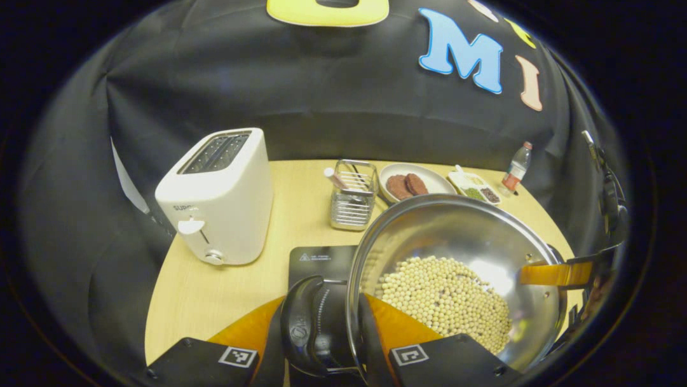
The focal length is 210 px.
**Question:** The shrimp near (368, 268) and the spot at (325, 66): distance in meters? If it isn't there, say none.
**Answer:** none

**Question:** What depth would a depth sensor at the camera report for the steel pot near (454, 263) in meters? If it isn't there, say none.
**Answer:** 0.237

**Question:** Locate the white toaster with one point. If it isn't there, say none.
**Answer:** (218, 200)

